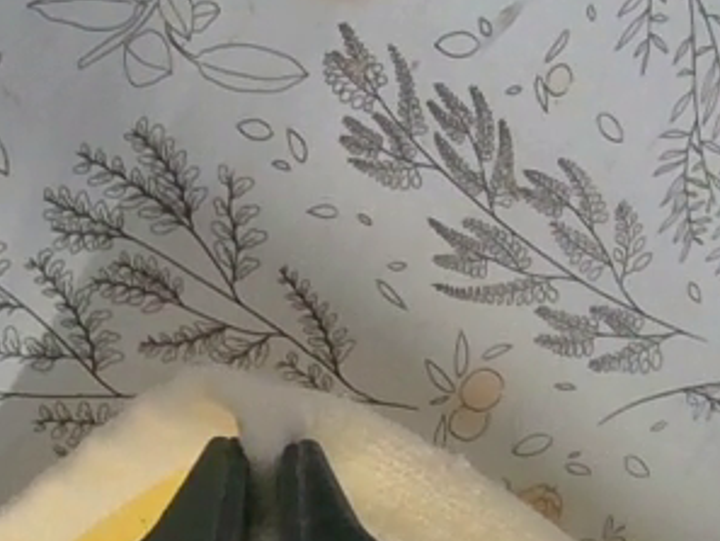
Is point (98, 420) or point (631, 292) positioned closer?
point (98, 420)

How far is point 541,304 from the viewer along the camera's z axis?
228 millimetres

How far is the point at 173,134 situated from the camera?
0.188m

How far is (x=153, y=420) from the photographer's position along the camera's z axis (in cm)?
20.3

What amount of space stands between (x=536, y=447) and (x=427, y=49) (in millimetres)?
96

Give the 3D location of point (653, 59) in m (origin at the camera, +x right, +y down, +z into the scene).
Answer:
(0.059, -0.042, 0.218)

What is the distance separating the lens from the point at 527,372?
0.233 meters

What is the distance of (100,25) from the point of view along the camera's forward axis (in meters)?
0.177

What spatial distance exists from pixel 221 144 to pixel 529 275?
7.3cm

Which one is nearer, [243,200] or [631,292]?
[243,200]

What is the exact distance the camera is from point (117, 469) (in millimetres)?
201

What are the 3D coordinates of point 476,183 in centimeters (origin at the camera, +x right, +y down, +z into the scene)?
(2.3, -1.7, 21.3)

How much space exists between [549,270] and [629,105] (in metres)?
0.037

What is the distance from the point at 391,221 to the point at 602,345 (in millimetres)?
62

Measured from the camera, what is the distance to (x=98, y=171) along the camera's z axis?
0.607 ft

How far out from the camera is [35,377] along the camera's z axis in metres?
0.193

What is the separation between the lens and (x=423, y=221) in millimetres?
212

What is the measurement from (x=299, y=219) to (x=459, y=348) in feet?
0.157

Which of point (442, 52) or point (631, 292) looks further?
point (631, 292)

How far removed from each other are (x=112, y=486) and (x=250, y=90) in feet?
0.265

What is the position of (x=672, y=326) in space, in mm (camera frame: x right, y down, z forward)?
(71, 13, 243)
